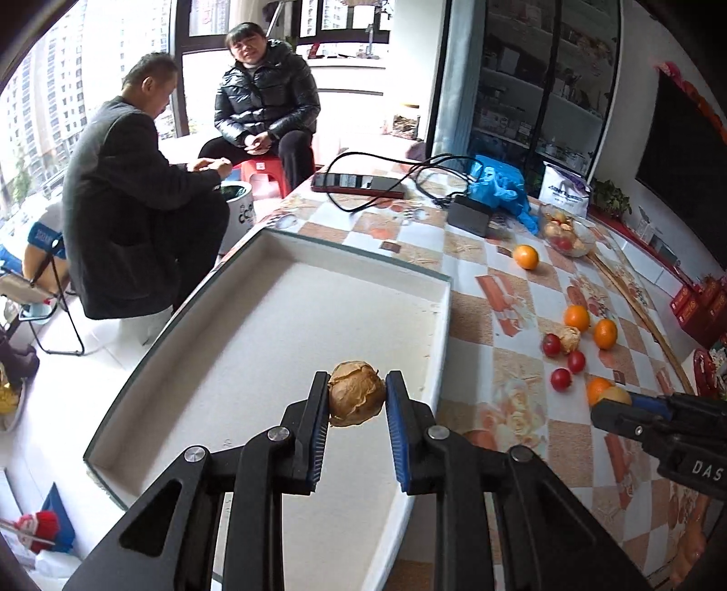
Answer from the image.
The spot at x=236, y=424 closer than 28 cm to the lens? yes
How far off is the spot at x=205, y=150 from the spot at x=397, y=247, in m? 1.23 m
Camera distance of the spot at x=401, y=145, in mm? 1065 mm
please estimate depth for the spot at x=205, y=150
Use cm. 102 cm
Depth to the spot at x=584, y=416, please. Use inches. 8 in
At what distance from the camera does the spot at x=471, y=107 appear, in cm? 117 cm
